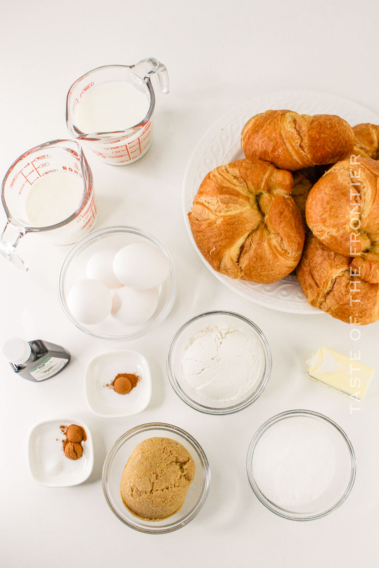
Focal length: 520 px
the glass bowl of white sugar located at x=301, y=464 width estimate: 4.5 in.
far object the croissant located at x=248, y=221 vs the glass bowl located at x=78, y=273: The glass bowl.
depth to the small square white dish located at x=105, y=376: 22.2 in.
